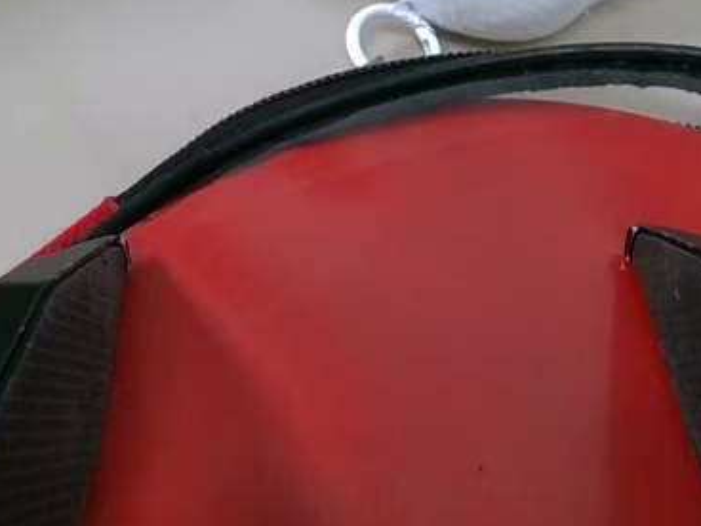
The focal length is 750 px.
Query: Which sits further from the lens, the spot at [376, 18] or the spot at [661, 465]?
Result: spot at [376, 18]
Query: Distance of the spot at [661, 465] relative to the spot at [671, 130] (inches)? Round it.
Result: 2
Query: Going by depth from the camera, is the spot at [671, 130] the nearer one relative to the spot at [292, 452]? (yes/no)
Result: No.
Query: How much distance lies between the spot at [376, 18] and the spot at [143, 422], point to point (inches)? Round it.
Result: 4
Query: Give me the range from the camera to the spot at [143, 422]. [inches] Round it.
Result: 4
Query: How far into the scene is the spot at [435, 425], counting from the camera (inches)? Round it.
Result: 4
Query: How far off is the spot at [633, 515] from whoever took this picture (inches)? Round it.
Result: 4
